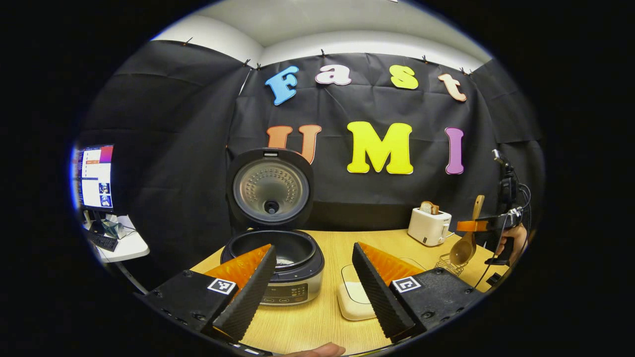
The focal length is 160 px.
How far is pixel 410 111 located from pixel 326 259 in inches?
31.95

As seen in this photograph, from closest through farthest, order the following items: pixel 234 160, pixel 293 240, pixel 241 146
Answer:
pixel 234 160
pixel 293 240
pixel 241 146

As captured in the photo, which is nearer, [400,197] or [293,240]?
[293,240]

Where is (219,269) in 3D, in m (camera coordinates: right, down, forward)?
(-0.071, 0.074, 0.080)

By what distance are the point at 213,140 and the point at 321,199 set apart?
0.71 m

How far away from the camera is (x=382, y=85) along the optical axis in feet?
2.08

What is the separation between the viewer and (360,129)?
2.219 feet

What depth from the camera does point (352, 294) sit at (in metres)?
0.25

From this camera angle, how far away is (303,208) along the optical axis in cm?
38.2

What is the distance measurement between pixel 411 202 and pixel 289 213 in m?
0.57

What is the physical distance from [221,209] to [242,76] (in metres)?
1.06

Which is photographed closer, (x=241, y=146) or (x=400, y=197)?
(x=400, y=197)

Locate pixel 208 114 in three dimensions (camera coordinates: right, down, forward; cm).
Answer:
(-63.0, -43.4, 67.8)

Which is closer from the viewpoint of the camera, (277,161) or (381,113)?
(277,161)

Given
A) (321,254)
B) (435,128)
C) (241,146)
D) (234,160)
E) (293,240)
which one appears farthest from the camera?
(241,146)

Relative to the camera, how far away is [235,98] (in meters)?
0.82

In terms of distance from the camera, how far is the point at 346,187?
0.70 m

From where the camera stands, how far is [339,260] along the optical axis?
1.451 feet

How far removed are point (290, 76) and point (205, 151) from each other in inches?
28.65

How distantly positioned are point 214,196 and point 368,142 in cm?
86.7

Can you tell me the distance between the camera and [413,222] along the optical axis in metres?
0.58

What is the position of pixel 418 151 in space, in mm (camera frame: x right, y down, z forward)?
(469, -146, 606)

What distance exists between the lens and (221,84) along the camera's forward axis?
69.6 centimetres
